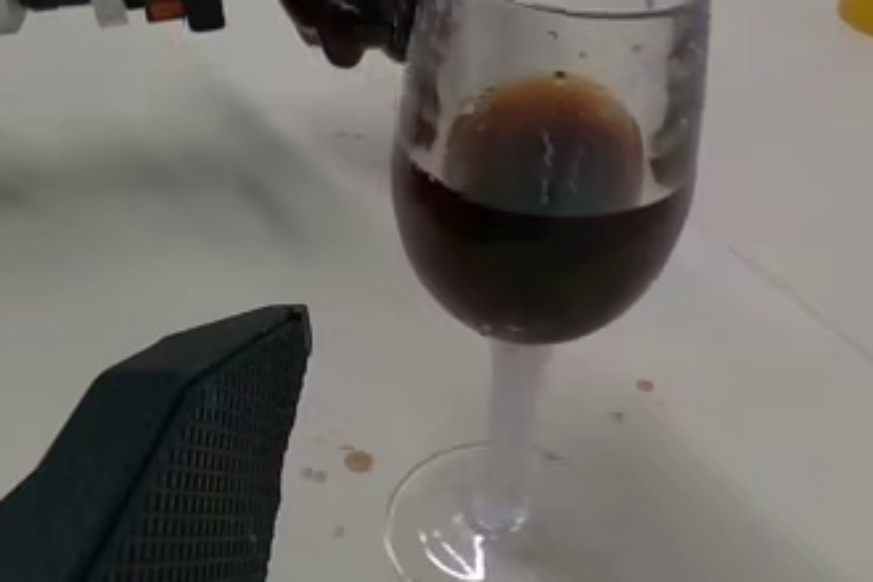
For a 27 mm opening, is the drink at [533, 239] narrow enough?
no
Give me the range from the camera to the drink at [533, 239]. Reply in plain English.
Roughly 227 mm from the viewpoint.
